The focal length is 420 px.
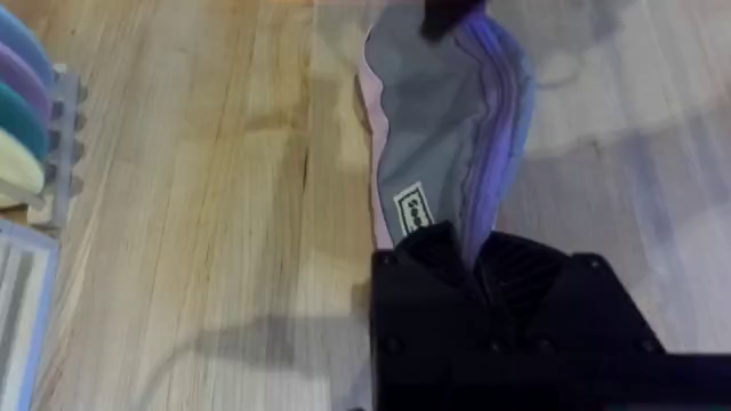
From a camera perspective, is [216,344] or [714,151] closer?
[216,344]

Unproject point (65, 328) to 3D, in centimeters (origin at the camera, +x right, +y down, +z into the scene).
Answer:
(-18.2, 7.3, 25.5)

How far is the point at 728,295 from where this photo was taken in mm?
267

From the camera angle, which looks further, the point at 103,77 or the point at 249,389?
the point at 103,77

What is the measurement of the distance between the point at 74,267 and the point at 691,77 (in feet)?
1.55

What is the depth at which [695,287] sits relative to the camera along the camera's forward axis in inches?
10.59

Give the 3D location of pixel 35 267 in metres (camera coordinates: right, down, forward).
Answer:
(-0.202, 0.036, 0.257)

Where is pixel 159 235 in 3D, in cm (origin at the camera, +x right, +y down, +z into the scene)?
(-13.5, 1.7, 27.7)

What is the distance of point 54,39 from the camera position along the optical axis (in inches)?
13.22

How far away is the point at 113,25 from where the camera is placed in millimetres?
342

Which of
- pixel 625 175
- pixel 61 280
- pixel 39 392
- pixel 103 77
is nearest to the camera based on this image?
pixel 39 392

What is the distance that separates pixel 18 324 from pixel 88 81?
0.601 feet

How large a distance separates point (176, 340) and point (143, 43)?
0.24m

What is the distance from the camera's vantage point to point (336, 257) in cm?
27.3

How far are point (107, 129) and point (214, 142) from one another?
0.08 metres

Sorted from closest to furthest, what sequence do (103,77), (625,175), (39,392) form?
1. (39,392)
2. (625,175)
3. (103,77)

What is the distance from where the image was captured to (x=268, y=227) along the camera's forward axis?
280mm

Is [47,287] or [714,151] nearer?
[47,287]

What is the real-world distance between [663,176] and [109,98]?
0.41m

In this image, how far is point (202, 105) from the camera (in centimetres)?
31.4

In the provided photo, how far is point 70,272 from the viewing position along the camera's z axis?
0.27 m

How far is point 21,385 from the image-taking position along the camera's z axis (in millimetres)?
238

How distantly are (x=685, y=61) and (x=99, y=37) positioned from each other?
47.3cm
